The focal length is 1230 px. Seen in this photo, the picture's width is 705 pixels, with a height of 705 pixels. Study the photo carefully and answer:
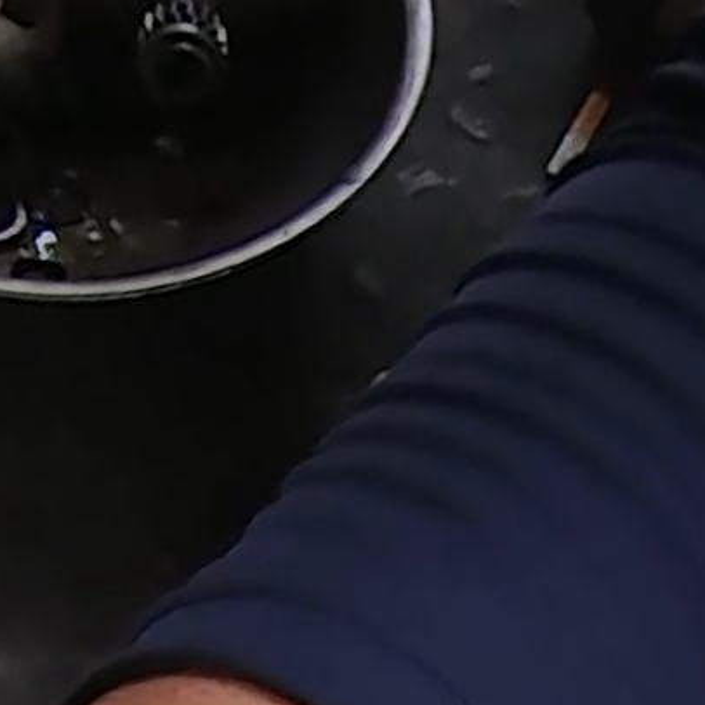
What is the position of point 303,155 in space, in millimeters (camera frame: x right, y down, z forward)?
(-22, -85, 538)

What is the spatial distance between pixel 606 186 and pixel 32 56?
34.1cm

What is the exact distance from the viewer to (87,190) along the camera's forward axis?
1.694 feet

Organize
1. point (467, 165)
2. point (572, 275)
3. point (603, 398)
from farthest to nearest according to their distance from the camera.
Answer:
point (467, 165) → point (572, 275) → point (603, 398)

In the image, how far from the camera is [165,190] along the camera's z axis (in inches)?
20.28

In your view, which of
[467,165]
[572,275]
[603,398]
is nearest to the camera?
[603,398]

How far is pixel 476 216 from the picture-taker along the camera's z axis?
526 millimetres

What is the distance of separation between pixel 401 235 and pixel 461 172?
43 mm

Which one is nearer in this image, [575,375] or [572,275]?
[575,375]

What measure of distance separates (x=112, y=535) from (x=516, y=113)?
0.260 meters

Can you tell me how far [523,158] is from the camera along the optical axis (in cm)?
54.2

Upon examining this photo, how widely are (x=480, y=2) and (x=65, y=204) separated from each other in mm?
220

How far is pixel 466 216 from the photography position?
0.526 meters

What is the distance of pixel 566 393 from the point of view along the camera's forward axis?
161mm

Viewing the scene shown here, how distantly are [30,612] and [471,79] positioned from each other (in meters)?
0.305

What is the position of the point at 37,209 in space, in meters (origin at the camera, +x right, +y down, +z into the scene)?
(-0.134, -0.061, 0.517)

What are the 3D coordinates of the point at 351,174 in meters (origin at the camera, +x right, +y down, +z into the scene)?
(-0.001, -0.061, 0.433)

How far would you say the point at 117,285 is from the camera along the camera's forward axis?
1.326 feet

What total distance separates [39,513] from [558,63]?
1.013 feet

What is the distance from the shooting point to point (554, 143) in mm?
551

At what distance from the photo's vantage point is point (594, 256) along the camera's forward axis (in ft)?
0.621

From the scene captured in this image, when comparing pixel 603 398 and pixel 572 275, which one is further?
pixel 572 275

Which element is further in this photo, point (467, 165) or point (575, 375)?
point (467, 165)
